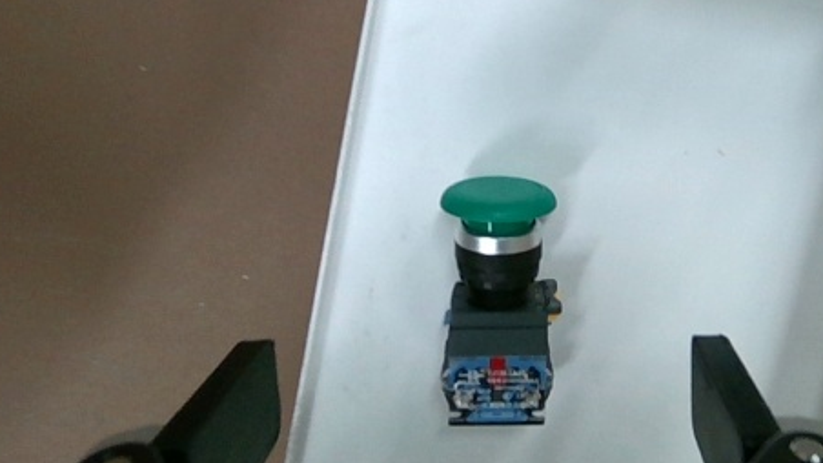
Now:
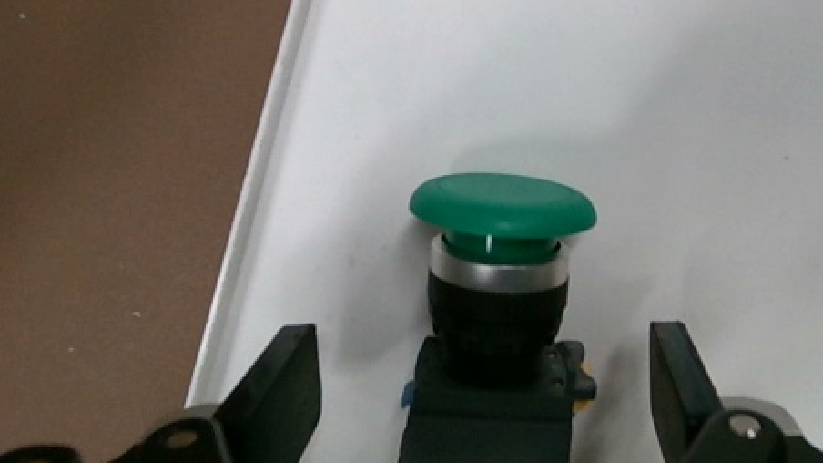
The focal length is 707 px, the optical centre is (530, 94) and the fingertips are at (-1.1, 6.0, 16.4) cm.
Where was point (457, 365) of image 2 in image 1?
[476, 298]
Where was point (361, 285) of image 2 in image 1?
[411, 251]
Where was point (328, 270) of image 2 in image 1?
[390, 244]
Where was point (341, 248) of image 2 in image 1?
[397, 229]
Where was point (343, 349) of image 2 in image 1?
[403, 292]
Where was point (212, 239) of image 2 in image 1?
[295, 221]
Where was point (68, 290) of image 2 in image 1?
[194, 263]
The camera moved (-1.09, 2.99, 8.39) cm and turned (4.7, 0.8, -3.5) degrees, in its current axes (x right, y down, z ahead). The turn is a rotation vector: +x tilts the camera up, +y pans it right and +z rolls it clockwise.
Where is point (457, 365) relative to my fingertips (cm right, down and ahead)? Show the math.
In image 1: (476, 298)
Lens distortion: small
Without the rotation = (476, 298) rotated by (-4.7, -0.8, 3.5) degrees = (450, 359)
Disparity in x = 450 - 457 = -7 px, too small to triangulate
Depth by eye ≈ 13.9 cm
Right of the camera = (x - centre x) × depth / focal length = (457 - 530) × 13.9 / 707 = -1.4 cm
Down from the camera = (y - centre y) × depth / focal length = (365 - 94) × 13.9 / 707 = 5.3 cm
Offset = (right, down, depth) - fingertips = (-1.4, 5.3, 13.9) - (-1.1, 6.0, 16.4) = (-0.3, -0.7, -2.5) cm
Is that point where the fingertips would close? yes
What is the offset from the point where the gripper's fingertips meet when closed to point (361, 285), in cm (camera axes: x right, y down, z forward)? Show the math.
In image 1: (411, 251)
Lens distortion: small
Without the rotation = (411, 251) rotated by (-4.7, -0.8, 3.5) degrees = (387, 305)
Disparity in x = 387 - 361 = 26 px
Pixels from centre = 387 - 530 = -143 px
Depth = (focal length × move right - pixels from centre × move ahead) / disparity = (707 × (-1.09) - (-143) × 8.39) / 26 = (-770.63 - (-1199.77)) / 26 = 429.14 / 26 = 16.5 cm
Right of the camera = (x - centre x) × depth / focal length = (361 - 530) × 16.5 / 707 = -3.9 cm
Down from the camera = (y - centre y) × depth / focal length = (285 - 94) × 16.5 / 707 = 4.5 cm
Offset = (right, down, depth) - fingertips = (-3.9, 4.5, 16.5) - (-1.1, 6.0, 16.4) = (-2.8, -1.5, 0.1) cm
Is that point where the fingertips would close? maybe
